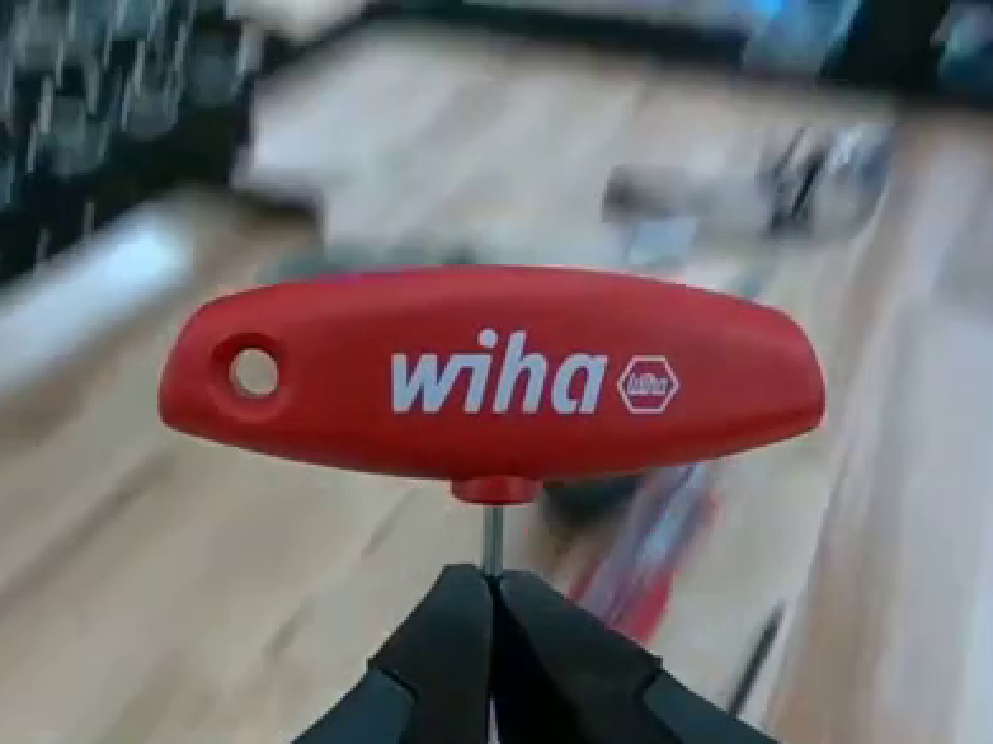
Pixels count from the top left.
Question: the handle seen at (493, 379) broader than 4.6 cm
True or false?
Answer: false

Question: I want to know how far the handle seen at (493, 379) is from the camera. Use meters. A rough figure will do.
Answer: It's about 0.09 m away.

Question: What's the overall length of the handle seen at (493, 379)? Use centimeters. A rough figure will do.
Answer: I'd say 8 cm.

